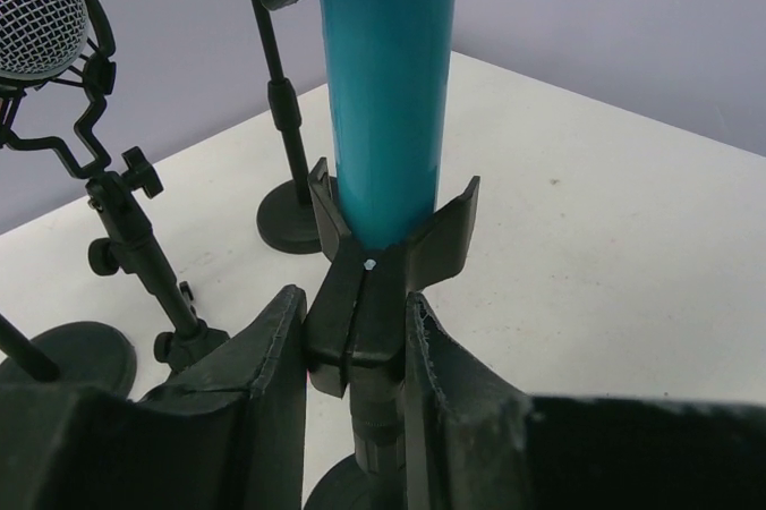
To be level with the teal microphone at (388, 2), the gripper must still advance 2.6 centimetres.
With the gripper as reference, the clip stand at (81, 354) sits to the left.
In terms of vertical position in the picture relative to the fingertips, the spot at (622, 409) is further down.
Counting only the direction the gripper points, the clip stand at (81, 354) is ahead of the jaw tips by 9.5 centimetres.
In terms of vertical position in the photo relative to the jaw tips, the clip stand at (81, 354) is further down.
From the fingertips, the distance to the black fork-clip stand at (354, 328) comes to 2.4 centimetres.
